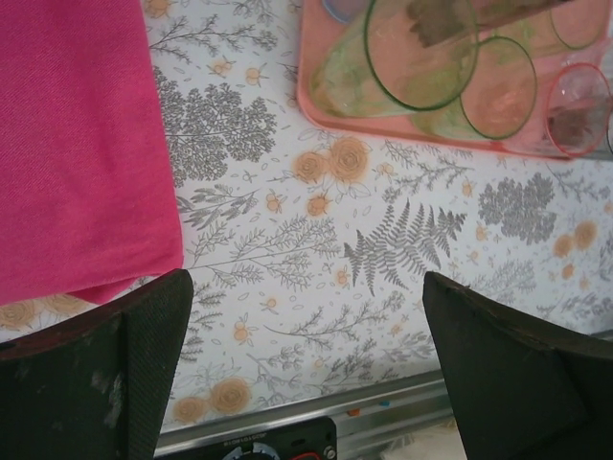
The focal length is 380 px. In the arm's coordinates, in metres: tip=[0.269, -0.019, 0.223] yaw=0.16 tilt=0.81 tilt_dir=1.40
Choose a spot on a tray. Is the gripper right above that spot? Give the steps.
Tray: pixel (322, 31)
Where the gripper would land: (235, 225)
Gap right in the image ≈ 0.082 m
Gap up in the image ≈ 0.180 m
Image right, in the arm's axes = (cos(yaw), sin(yaw)) = (cos(0.16), sin(0.16)) = (0.987, 0.159)
Image up, in the arm's axes = (-sin(yaw), cos(yaw)) = (-0.159, 0.987)
Move = gap right × image right + gap up × image up = 0.082 × (0.987, 0.159) + 0.180 × (-0.159, 0.987) = (0.052, 0.191) m
Target = tip + move = (0.269, -0.019) + (0.052, 0.191) = (0.321, 0.172) m
Distance to move = √(0.052² + 0.191²) = 0.198 m
Lined up (within 0.02 m)? 0.198 ≥ 0.02, so no
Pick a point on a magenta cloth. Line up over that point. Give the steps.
Magenta cloth: pixel (90, 216)
Where the gripper would land: (235, 225)
Gap right in the image ≈ -0.116 m
Gap up in the image ≈ 0.015 m
Image right, in the arm's axes = (cos(yaw), sin(yaw)) = (cos(0.16), sin(0.16)) = (0.987, 0.159)
Image up, in the arm's axes = (-sin(yaw), cos(yaw)) = (-0.159, 0.987)
Move = gap right × image right + gap up × image up = -0.116 × (0.987, 0.159) + 0.015 × (-0.159, 0.987) = (-0.117, -0.004) m
Target = tip + move = (0.269, -0.019) + (-0.117, -0.004) = (0.152, -0.023) m
Distance to move = √((-0.117)² + (-0.004)²) = 0.117 m
Lined up before the move (within 0.02 m)? 0.117 ≥ 0.02, so no
